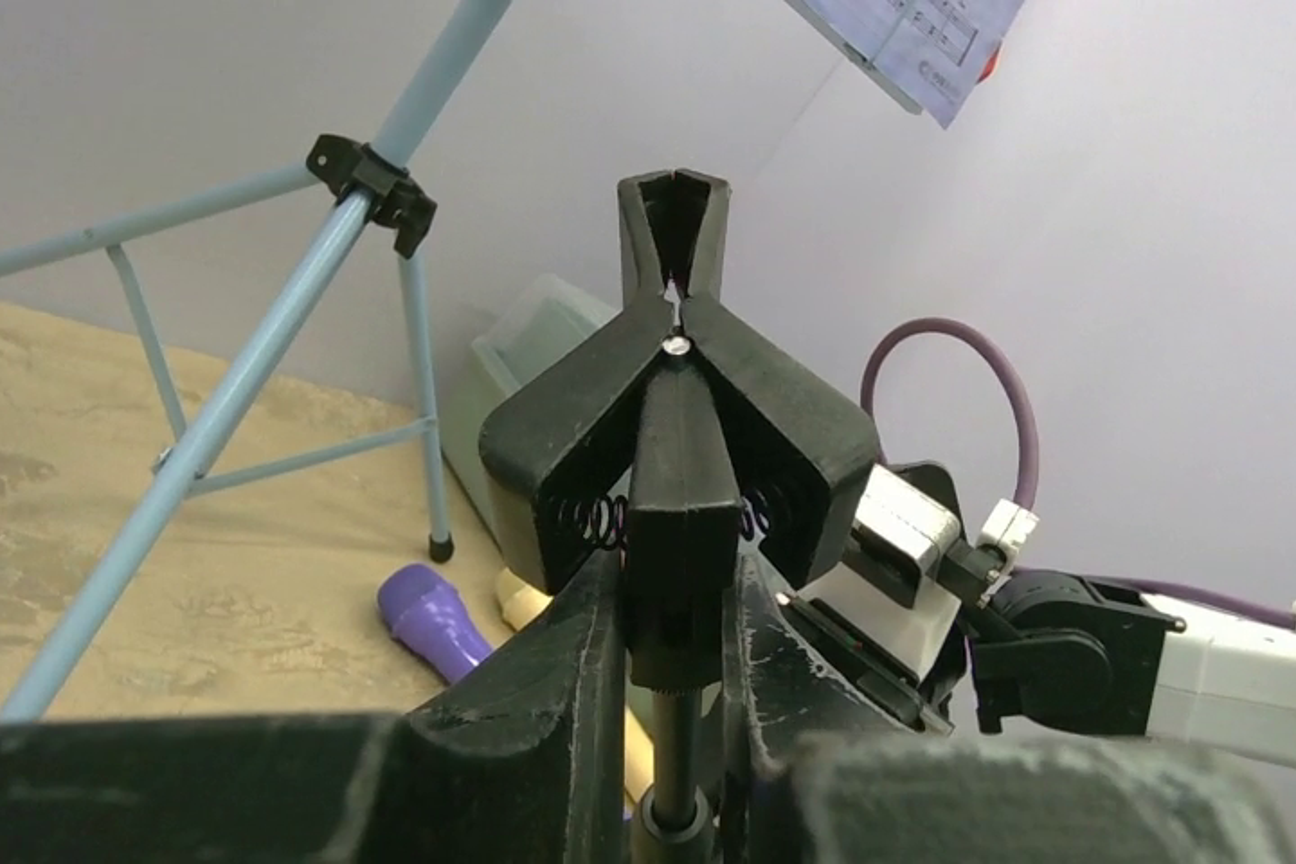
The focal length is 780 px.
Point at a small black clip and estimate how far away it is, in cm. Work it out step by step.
Position in the image: (344, 162)
Edges: (317, 139), (427, 233)
Span in pixels = √((427 - 317)² + (233 - 139)²) = 145 px
Physical span ≈ 7.5 cm
Distance = focal length × physical span / span in pixels = 780 × 7.5 / 145 = 40.3 cm
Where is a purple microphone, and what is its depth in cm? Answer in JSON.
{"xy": [423, 612], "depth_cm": 51.0}
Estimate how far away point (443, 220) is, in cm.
71.7
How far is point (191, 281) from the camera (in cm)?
61.5
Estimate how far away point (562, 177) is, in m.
0.763
